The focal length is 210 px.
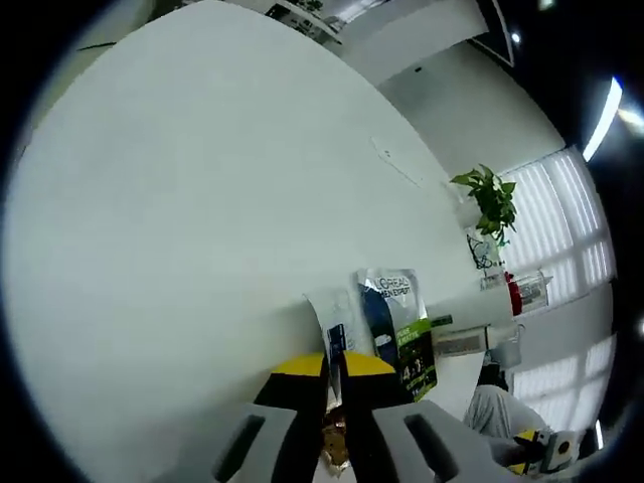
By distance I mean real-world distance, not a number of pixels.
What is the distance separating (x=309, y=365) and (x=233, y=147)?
151 millimetres

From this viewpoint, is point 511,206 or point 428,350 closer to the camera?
point 428,350

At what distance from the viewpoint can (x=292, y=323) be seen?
125 millimetres

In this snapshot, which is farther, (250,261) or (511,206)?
(511,206)

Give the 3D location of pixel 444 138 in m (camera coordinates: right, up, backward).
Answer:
(1.448, 1.508, -2.168)

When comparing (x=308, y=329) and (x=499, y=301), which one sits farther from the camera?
(x=499, y=301)

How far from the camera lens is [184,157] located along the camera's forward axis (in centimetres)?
10.0

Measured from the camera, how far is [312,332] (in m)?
0.133

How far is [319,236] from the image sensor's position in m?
0.167

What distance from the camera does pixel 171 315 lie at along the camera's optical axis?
0.077 m

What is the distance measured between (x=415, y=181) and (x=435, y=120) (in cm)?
267.6

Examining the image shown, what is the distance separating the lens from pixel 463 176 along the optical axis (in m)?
0.963

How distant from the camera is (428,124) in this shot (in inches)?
89.56

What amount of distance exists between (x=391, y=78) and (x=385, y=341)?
3.833 meters

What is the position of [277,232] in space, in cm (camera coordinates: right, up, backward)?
(-3.7, 1.5, -13.8)

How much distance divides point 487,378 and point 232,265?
203.2 centimetres

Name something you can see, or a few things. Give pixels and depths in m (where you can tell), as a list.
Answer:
- clear sachet (331, 321)
- desk (180, 200): 0.095 m

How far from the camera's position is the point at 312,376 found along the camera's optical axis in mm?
83
